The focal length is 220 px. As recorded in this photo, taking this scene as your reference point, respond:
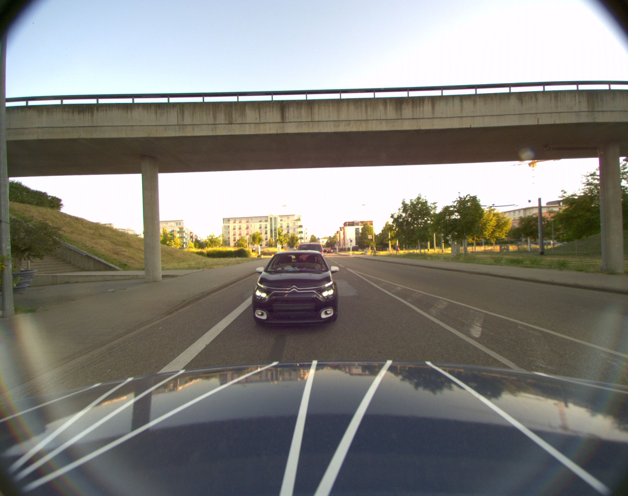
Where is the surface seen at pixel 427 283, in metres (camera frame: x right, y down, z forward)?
(4.89, 1.46, 9.60)

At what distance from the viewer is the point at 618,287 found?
301 inches

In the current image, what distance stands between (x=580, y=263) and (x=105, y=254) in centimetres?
3468

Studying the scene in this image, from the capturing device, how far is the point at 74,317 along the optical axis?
17.6ft

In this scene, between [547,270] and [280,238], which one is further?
[280,238]

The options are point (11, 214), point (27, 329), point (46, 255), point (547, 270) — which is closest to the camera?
point (27, 329)

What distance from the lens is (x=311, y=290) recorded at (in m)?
4.07

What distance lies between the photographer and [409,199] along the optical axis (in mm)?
28793

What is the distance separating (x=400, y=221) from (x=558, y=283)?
19.5 meters

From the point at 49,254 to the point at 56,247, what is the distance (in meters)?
0.36

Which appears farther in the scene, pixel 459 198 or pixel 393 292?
pixel 459 198

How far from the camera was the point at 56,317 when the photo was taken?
17.5 feet

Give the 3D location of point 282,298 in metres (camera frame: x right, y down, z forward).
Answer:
(-0.58, 0.84, 3.85)

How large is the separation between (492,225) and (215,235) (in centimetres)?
7231

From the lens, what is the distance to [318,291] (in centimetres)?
403

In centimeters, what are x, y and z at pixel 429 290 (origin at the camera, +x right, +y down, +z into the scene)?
(417, 147, 806)

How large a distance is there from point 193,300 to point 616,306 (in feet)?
38.5

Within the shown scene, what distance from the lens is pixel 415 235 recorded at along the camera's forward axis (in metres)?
29.9

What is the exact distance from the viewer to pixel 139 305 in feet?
20.7

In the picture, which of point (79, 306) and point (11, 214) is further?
point (11, 214)

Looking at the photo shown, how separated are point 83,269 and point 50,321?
42.7 ft

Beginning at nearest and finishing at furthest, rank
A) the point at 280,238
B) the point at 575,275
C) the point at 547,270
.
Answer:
the point at 575,275, the point at 547,270, the point at 280,238

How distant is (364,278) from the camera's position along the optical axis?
1144cm
